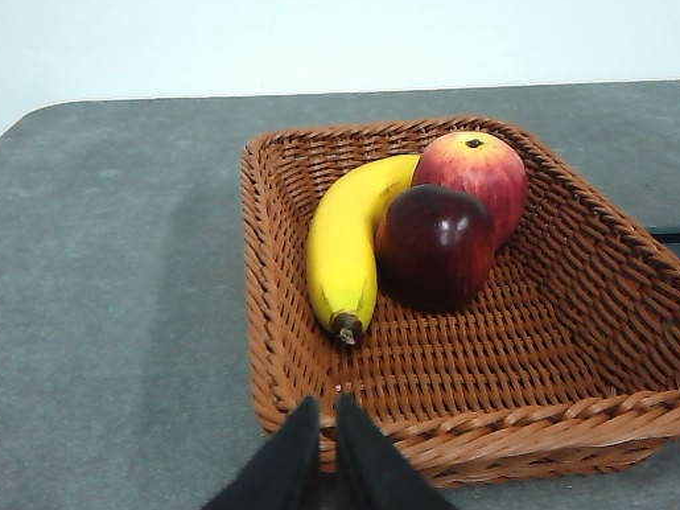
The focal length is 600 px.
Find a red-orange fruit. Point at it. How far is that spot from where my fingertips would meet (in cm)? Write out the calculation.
Where the fingertips would meet: pixel (332, 412), depth ≈ 12.3 cm
Red-orange fruit: pixel (477, 173), depth ≈ 33.6 cm
Forward = object depth − fingertip depth = 33.6 − 12.3 = 21.3 cm
Right of the fingertips ≈ 8.3 cm
Down from the fingertips ≈ -8.3 cm
Total distance = √(forward² + right² + down²) = √(21.3² + 8.3² + (-8.3)²) = 24.3 cm
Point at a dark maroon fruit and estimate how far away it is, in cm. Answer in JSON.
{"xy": [436, 246], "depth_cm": 29.6}
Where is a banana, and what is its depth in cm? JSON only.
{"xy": [345, 249], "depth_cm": 30.9}
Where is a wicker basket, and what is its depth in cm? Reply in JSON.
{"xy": [582, 334], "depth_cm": 30.1}
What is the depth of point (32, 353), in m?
0.321
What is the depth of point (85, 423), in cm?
27.8
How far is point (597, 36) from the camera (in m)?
0.697
